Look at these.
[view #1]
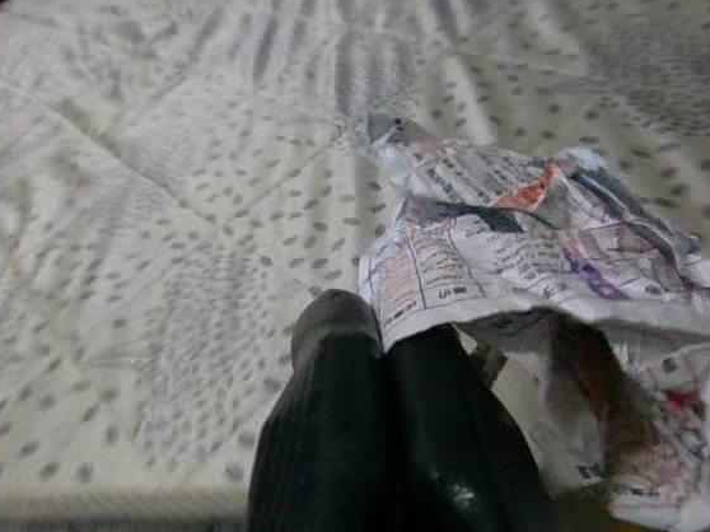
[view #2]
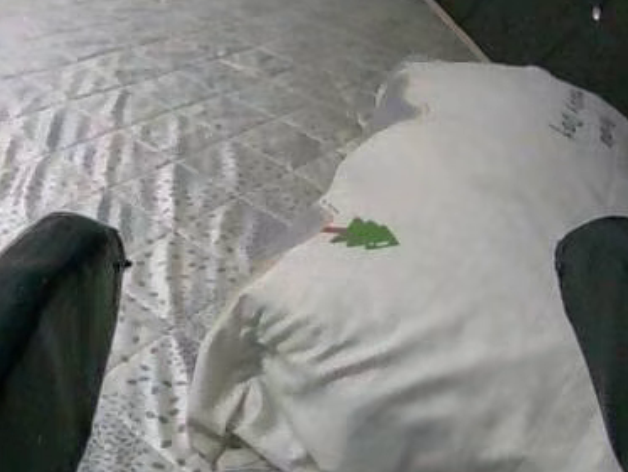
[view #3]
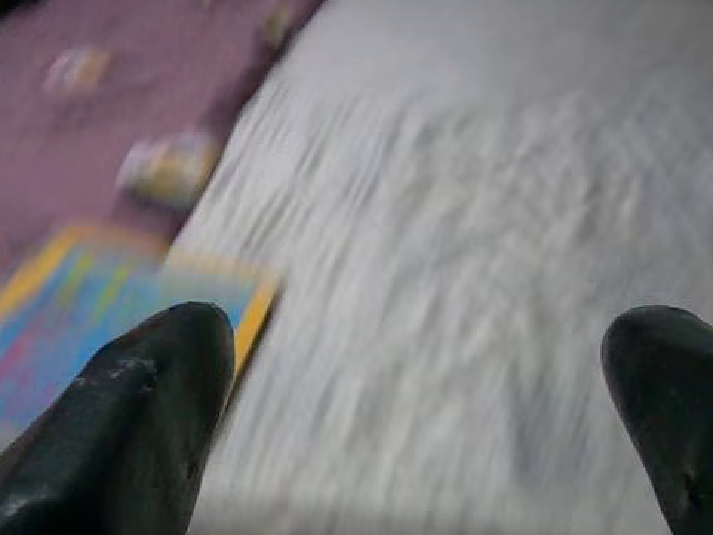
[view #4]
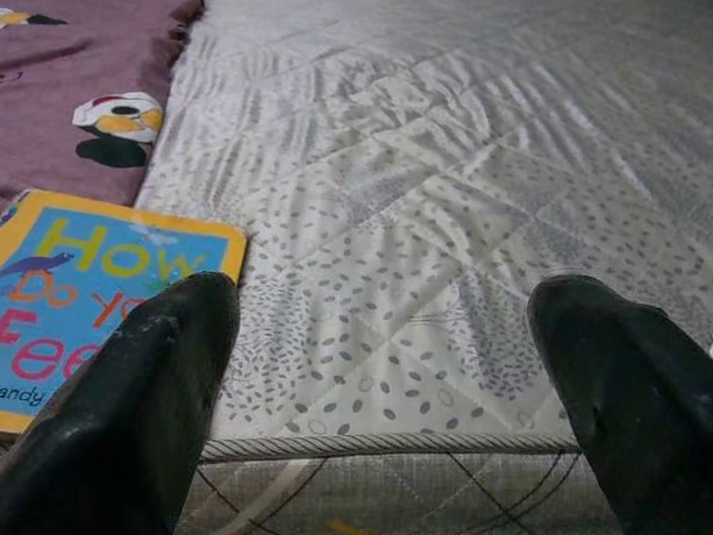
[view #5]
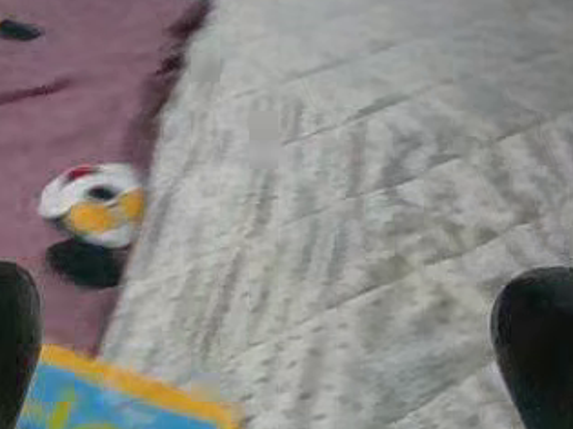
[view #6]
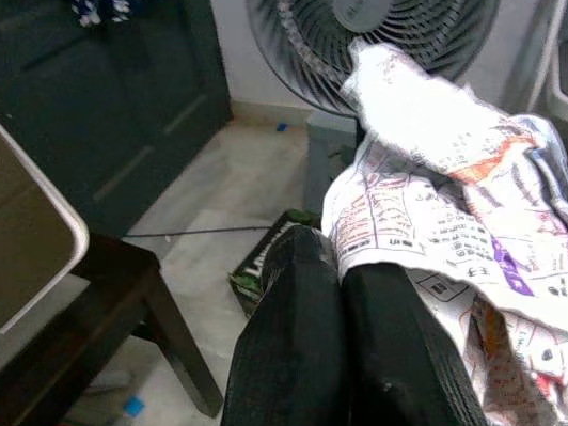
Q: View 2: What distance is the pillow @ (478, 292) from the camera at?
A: About 47.0 cm.
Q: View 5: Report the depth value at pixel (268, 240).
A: About 57.6 cm.
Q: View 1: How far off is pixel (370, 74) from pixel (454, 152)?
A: About 23.3 cm.
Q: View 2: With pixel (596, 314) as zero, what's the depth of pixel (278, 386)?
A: About 39.4 cm.
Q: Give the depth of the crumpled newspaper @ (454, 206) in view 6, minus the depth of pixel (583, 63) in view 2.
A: -86.3 cm.
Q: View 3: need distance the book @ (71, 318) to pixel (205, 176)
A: About 22.5 cm.
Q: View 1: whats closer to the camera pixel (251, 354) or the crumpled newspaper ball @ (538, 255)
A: The crumpled newspaper ball @ (538, 255).
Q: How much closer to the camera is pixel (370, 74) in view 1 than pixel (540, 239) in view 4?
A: 5.2 cm.
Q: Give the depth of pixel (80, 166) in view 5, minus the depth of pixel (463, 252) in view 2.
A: 9.4 cm.
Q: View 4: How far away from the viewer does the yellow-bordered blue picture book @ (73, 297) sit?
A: About 29.7 cm.
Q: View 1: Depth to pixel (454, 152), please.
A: About 13.3 cm.
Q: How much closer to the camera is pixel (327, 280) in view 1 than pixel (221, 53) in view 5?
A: 57.2 cm.
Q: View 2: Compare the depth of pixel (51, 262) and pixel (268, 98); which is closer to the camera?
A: Pixel (51, 262).
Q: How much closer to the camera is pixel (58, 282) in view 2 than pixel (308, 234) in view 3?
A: 43.2 cm.
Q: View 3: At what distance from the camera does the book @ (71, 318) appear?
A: About 38.4 cm.
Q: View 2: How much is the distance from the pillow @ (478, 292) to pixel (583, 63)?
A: About 63.0 cm.
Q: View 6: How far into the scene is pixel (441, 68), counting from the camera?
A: About 46.2 cm.
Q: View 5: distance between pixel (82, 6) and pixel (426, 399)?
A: About 57.6 cm.
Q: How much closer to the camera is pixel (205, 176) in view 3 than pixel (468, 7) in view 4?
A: 29.3 cm.
